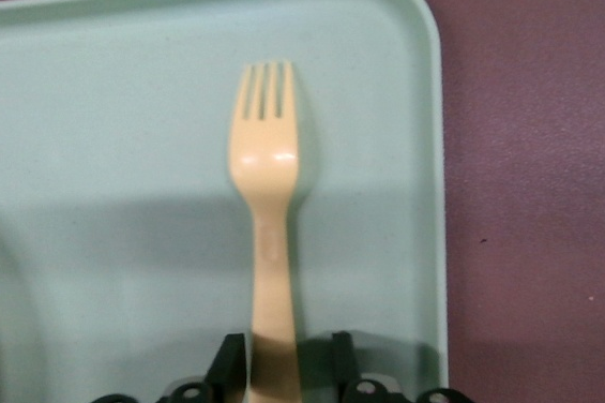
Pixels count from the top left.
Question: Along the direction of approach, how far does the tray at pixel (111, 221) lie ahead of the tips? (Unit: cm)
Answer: 1.2cm

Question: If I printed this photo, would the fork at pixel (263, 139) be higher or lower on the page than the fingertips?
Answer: higher

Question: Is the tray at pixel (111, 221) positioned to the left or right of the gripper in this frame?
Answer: left

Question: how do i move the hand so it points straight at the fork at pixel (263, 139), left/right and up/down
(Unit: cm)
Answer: left by 0.8cm / up by 8.5cm

